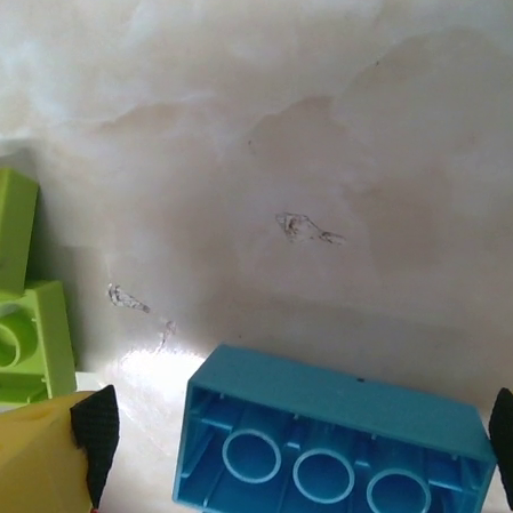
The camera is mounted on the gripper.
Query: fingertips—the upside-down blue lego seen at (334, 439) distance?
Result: Around 0.9 cm, I'd say.
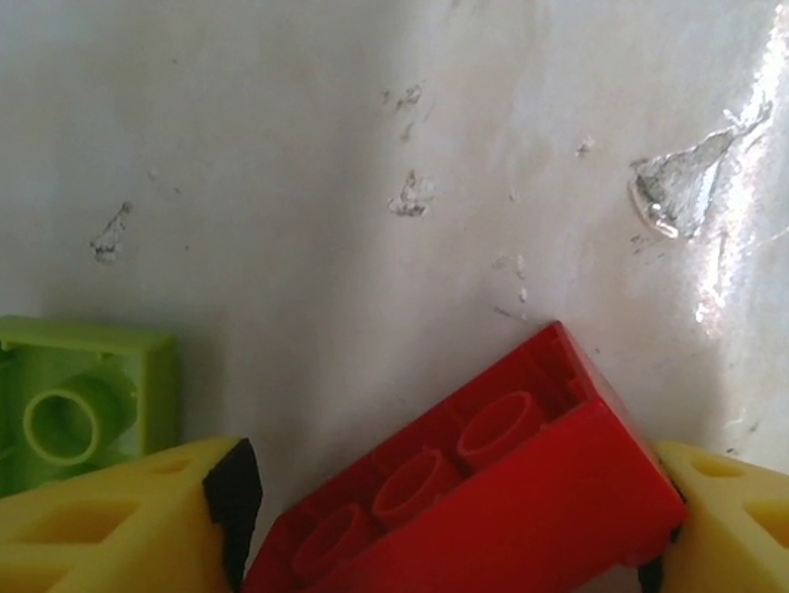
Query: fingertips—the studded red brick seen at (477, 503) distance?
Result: Around 2.8 cm, I'd say.
